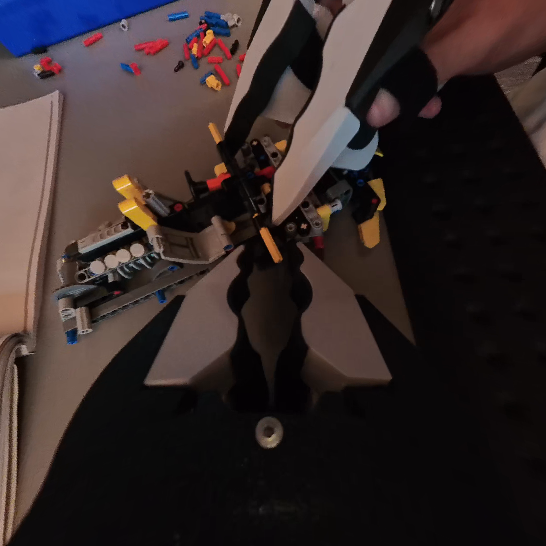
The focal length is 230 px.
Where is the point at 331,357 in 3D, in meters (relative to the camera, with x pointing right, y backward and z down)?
(0.018, -0.070, 0.026)

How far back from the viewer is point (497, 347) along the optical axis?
0.379 ft

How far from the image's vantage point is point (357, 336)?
0.077 metres

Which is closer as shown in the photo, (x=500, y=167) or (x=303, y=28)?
(x=303, y=28)

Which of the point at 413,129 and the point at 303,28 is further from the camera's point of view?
the point at 413,129

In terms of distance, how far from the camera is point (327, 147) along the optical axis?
0.104 m

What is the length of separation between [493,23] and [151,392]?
0.204 metres

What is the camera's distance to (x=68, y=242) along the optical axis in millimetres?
187

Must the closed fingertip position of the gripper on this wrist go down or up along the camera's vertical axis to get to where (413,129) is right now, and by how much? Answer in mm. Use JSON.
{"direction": "up", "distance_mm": 89}

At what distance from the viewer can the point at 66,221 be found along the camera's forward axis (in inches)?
7.61

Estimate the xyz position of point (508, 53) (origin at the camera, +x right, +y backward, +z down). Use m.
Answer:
(0.124, -0.120, -0.115)

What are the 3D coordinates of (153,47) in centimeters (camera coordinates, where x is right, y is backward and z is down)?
(-13.3, -25.5, -25.1)

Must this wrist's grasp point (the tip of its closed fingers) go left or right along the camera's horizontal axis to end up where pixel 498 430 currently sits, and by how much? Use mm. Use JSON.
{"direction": "right", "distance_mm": 103}

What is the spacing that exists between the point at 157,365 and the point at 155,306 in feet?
0.353

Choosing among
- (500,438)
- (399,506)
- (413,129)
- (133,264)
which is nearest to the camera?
(399,506)

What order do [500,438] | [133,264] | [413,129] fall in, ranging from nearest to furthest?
[500,438], [133,264], [413,129]

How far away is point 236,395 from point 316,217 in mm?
118

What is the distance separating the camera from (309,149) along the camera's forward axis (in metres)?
0.106

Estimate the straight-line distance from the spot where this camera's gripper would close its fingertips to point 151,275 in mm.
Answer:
90

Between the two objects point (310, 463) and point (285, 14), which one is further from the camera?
point (285, 14)

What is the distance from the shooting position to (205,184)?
0.155 m

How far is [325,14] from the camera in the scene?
12.7 centimetres

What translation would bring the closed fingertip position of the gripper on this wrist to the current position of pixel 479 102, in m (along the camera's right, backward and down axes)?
(0.150, -0.014, -0.109)

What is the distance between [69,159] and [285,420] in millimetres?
292

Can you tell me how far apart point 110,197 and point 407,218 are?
234 millimetres

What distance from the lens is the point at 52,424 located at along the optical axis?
0.143m

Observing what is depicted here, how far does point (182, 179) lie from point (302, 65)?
0.121 m
